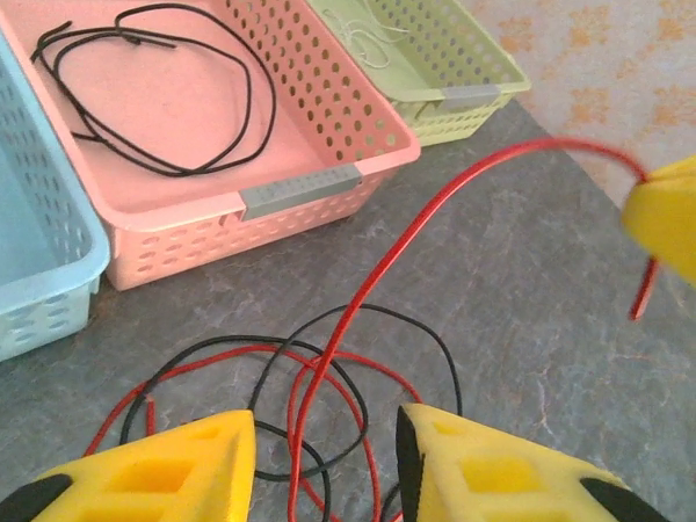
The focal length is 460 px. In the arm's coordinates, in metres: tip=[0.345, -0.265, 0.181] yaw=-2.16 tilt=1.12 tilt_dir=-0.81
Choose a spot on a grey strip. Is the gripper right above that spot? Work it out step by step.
Grey strip: at (276, 196)
Where the gripper would land: (188, 517)
Error right in the picture ≈ 0.007 m
Error up in the picture ≈ 0.138 m
Picture right, in the arm's axes = (cos(yaw), sin(yaw)) = (cos(-2.16), sin(-2.16)) = (-0.556, -0.831)
Picture up, in the arm's axes = (-sin(yaw), cos(yaw)) = (0.831, -0.556)
Move = error right × picture right + error up × picture up = 0.007 × (-0.556, -0.831) + 0.138 × (0.831, -0.556) = (0.111, -0.083) m
Target = tip + move = (0.345, -0.265) + (0.111, -0.083) = (0.456, -0.348) m
Length of the move = √(0.111² + (-0.083)²) = 0.139 m
Lined up (within 0.02 m)? 0.139 ≥ 0.02, so no
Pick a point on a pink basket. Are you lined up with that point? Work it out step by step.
Pink basket: at (339, 140)
Where the gripper would land: (188, 517)
Error right in the picture ≈ 0.067 m
Error up in the picture ≈ 0.261 m
Picture right, in the arm's axes = (cos(yaw), sin(yaw)) = (cos(-2.16), sin(-2.16)) = (-0.556, -0.831)
Picture up, in the arm's axes = (-sin(yaw), cos(yaw)) = (0.831, -0.556)
Move = error right × picture right + error up × picture up = 0.067 × (-0.556, -0.831) + 0.261 × (0.831, -0.556) = (0.180, -0.201) m
Target = tip + move = (0.345, -0.265) + (0.180, -0.201) = (0.525, -0.466) m
Length of the move = √(0.180² + (-0.201)²) = 0.270 m
Lined up (within 0.02 m)? 0.270 ≥ 0.02, so no
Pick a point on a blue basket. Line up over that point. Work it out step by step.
Blue basket: at (29, 237)
Where the gripper would land: (188, 517)
Error right in the picture ≈ -0.114 m
Error up in the picture ≈ 0.134 m
Picture right, in the arm's axes = (cos(yaw), sin(yaw)) = (cos(-2.16), sin(-2.16)) = (-0.556, -0.831)
Picture up, in the arm's axes = (-sin(yaw), cos(yaw)) = (0.831, -0.556)
Move = error right × picture right + error up × picture up = -0.114 × (-0.556, -0.831) + 0.134 × (0.831, -0.556) = (0.175, 0.020) m
Target = tip + move = (0.345, -0.265) + (0.175, 0.020) = (0.520, -0.245) m
Length of the move = √(0.175² + 0.020²) = 0.176 m
Lined up to begin with (within 0.02 m)? 0.176 ≥ 0.02, so no
